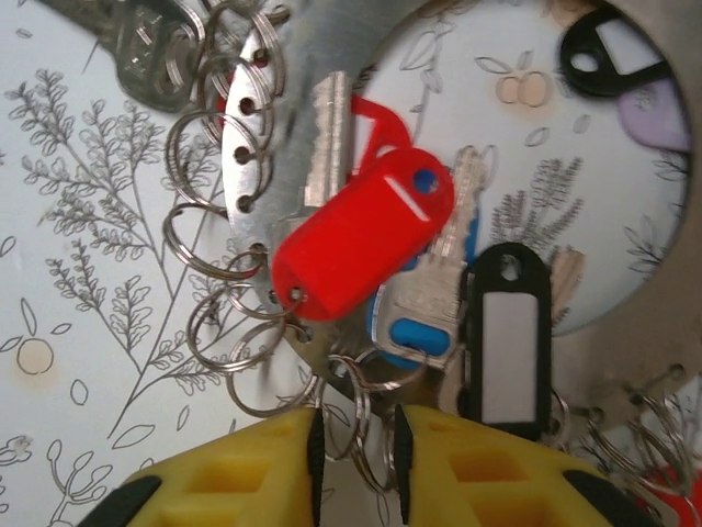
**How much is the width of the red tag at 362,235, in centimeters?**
About 2.2 centimeters.

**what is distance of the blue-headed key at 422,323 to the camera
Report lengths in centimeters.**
About 10.0 centimeters.

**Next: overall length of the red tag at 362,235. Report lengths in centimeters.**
About 4.9 centimeters.

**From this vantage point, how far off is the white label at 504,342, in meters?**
About 0.100 meters.

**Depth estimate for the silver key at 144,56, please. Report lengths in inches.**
About 4.0 inches.

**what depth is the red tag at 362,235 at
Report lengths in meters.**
About 0.097 meters.

